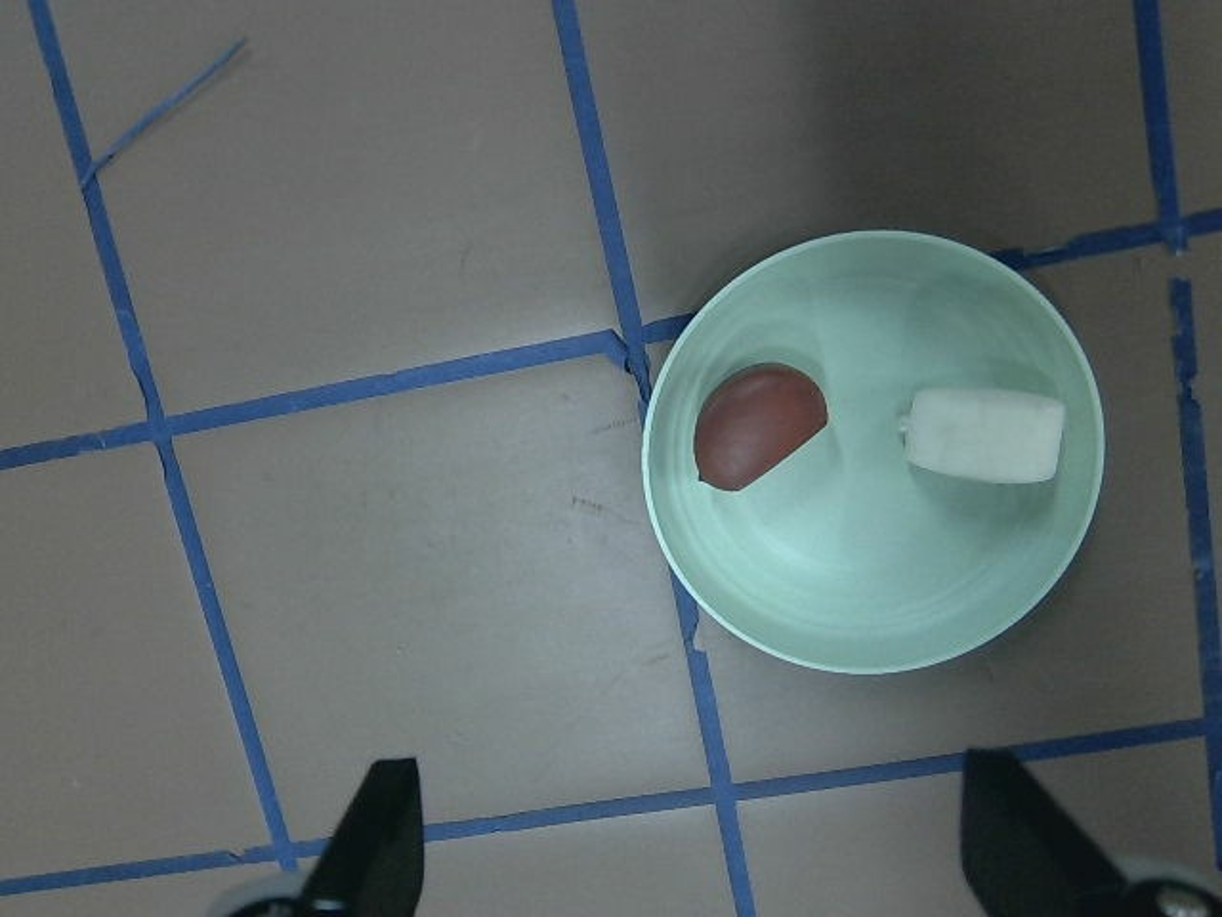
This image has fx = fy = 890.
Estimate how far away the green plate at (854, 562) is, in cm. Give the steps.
True span ~ 19.7 cm
Edges: (644, 451), (1102, 451)
Span in pixels = 1102 - 644 = 458 px
Distance from the camera = focal length * true span / span in pixels = 890 * 19.7 / 458 = 38.3 cm
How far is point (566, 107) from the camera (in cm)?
39.8
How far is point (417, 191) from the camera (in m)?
0.410
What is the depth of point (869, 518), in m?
0.418
